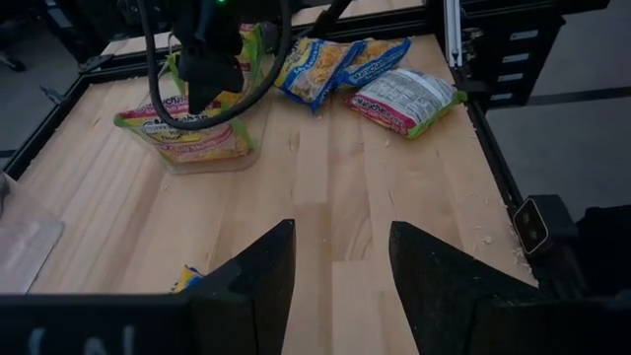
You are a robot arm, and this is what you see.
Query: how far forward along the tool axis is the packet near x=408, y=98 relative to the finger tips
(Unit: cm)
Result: 35.3
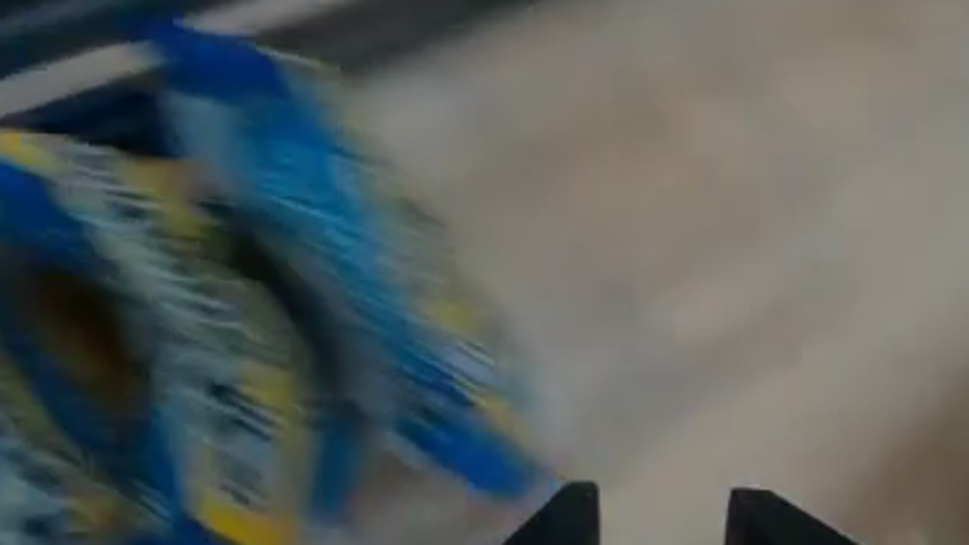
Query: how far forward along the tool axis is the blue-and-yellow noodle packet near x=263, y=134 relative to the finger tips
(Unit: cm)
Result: 8.9
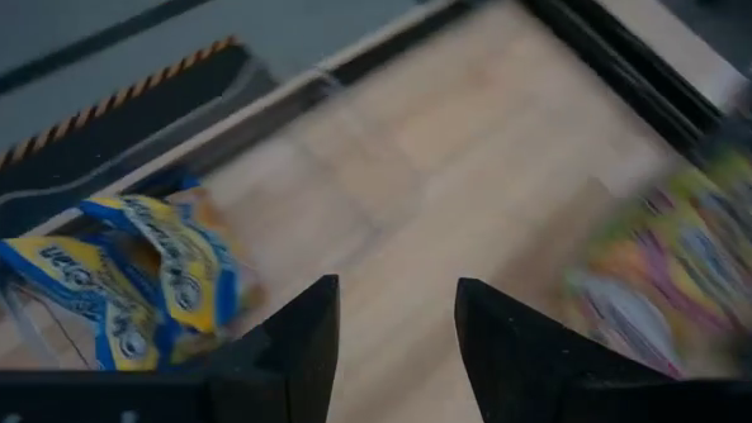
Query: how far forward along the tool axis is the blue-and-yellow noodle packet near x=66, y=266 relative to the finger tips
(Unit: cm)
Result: 12.2
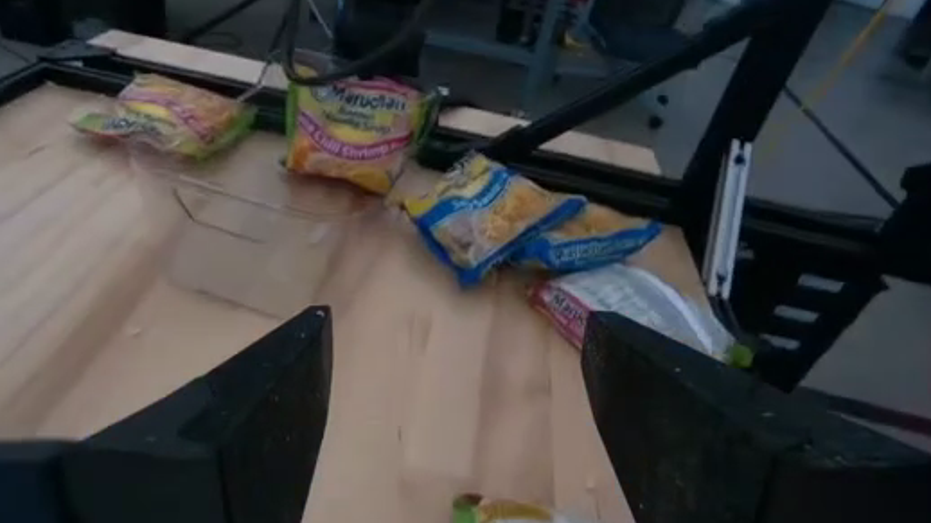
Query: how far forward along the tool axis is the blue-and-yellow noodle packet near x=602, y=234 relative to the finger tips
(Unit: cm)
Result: 38.0
